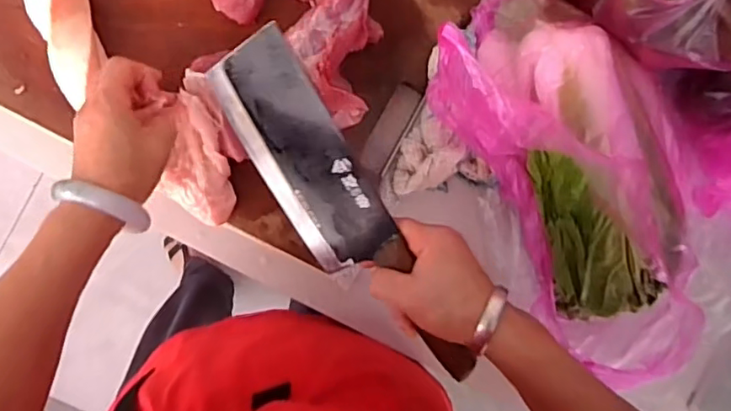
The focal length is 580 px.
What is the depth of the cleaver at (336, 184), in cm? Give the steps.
Opposite edges: (252, 34), (459, 382)
Real size ≈ 30.5 cm
Size in pixels = √((459 − 252)² + (382 − 34)²) = 405 px
Distance from the camera = focal length × real size ÷ size in pixels = 580 × 30.5 ÷ 405 = 43.7 cm
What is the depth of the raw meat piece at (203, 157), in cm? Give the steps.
Opposite edges: (204, 74), (177, 203)
Real size ≈ 11.2 cm
Size in pixels = √((204 − 177)² + (203 − 74)²) = 132 px
Distance from the camera = focal length × real size ÷ size in pixels = 580 × 11.2 ÷ 132 = 49.2 cm
